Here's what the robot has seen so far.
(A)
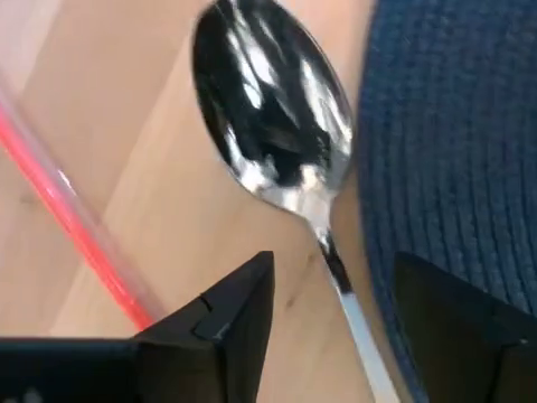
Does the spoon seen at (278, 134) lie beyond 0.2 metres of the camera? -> nope
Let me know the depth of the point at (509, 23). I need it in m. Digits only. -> 0.110
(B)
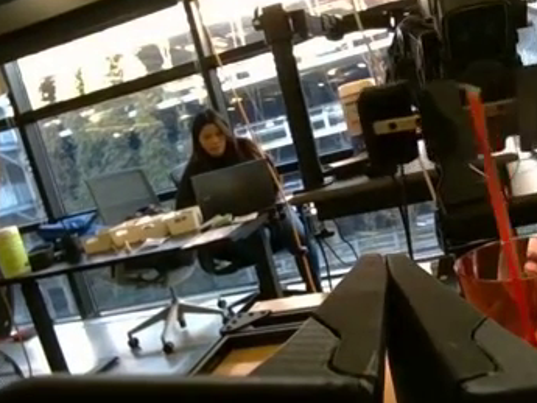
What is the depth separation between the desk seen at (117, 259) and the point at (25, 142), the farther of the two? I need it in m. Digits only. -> 1.717
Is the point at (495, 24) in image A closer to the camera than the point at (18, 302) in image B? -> yep
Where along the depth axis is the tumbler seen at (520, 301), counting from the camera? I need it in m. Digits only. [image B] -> 0.313
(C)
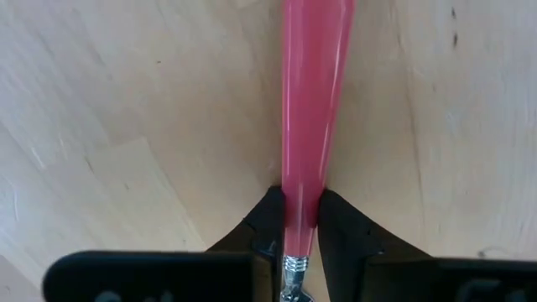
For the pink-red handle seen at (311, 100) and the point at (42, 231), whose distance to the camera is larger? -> point at (42, 231)
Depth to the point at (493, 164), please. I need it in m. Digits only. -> 0.095
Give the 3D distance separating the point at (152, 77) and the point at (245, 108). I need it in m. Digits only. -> 0.029
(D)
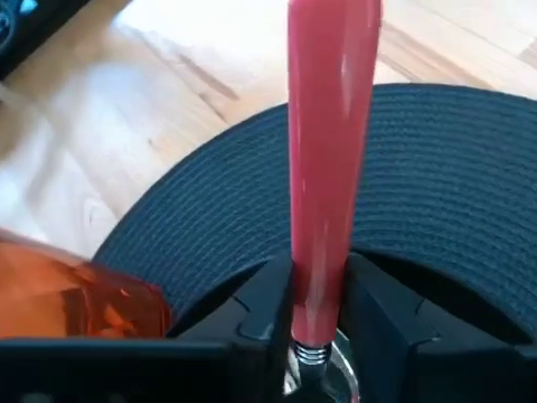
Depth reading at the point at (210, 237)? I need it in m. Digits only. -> 0.203
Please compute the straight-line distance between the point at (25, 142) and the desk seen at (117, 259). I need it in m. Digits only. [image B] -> 2.155
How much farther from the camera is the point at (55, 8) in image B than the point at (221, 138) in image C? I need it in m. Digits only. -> 3.446
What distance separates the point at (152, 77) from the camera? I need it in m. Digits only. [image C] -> 0.080
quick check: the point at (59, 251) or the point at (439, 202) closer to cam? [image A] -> point at (439, 202)
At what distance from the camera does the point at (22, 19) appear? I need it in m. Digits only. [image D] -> 0.294
